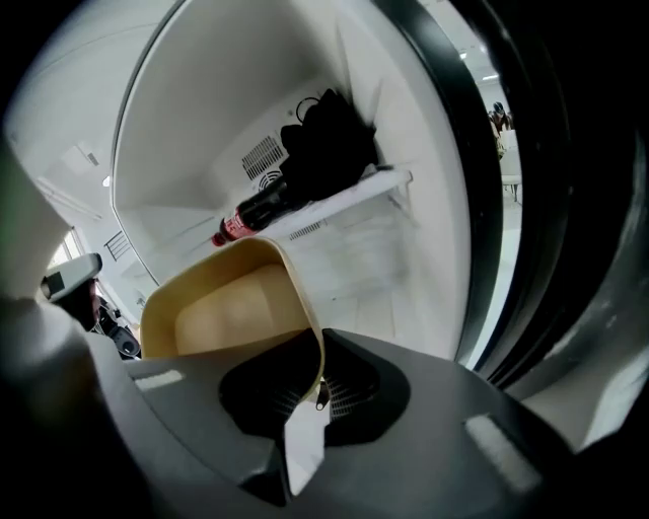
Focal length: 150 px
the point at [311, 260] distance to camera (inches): 13.7
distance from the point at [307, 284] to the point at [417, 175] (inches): 13.8
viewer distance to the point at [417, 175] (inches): 2.8
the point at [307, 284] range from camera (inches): 15.2
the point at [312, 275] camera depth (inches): 14.5
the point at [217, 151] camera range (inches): 9.1
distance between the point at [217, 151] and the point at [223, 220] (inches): 5.6
